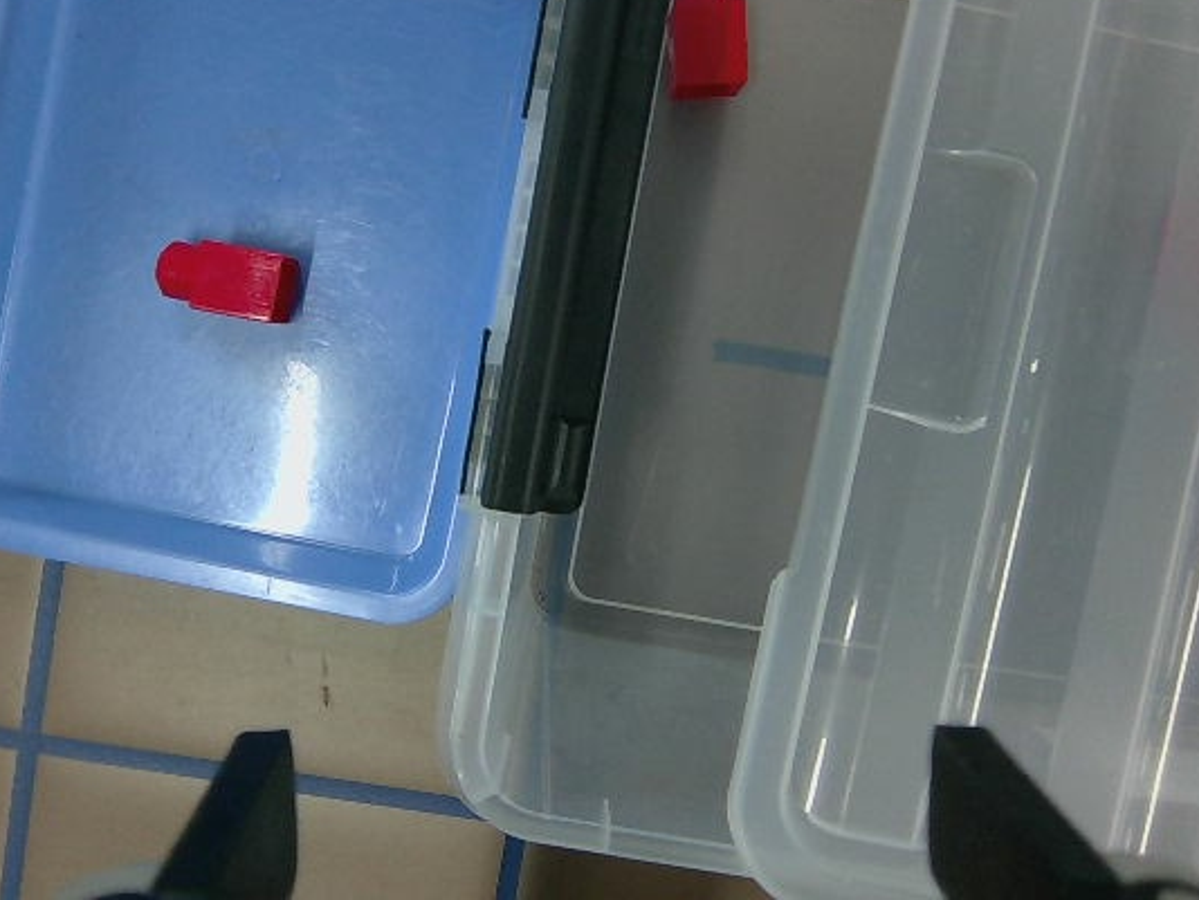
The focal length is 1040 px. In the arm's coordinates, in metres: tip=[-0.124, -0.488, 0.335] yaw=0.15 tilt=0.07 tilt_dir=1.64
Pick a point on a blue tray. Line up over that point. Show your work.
Blue tray: at (250, 41)
Where the gripper would land: (561, 462)
Gap right in the image ≈ -0.144 m
Gap up in the image ≈ 0.201 m
Image right, in the arm's axes = (cos(yaw), sin(yaw)) = (cos(0.15), sin(0.15)) = (0.989, 0.149)
Image up, in the arm's axes = (-sin(yaw), cos(yaw)) = (-0.149, 0.989)
Move = gap right · image right + gap up · image up = -0.144 · (0.989, 0.149) + 0.201 · (-0.149, 0.989) = (-0.172, 0.177) m
New position = tip + move = (-0.124, -0.488) + (-0.172, 0.177) = (-0.296, -0.311) m
Length of the move = √((-0.172)² + 0.177²) = 0.247 m
Lined up before the move (within 0.02 m)? 0.247 ≥ 0.02, so no
